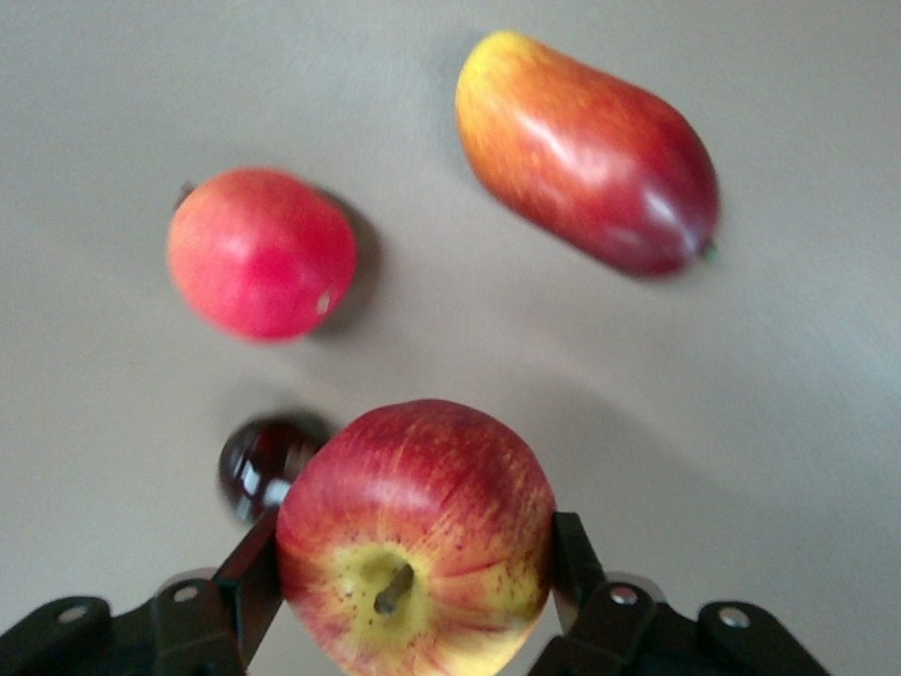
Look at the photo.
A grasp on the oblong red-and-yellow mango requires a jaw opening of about 6.1 cm.
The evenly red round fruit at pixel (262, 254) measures 7.6 cm across.
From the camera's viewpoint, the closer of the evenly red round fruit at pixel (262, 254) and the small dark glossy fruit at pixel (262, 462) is the evenly red round fruit.
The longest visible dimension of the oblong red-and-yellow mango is 11.4 cm.
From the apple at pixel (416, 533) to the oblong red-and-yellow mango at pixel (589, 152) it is 14.7 cm.
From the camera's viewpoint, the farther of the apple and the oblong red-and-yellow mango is the oblong red-and-yellow mango.
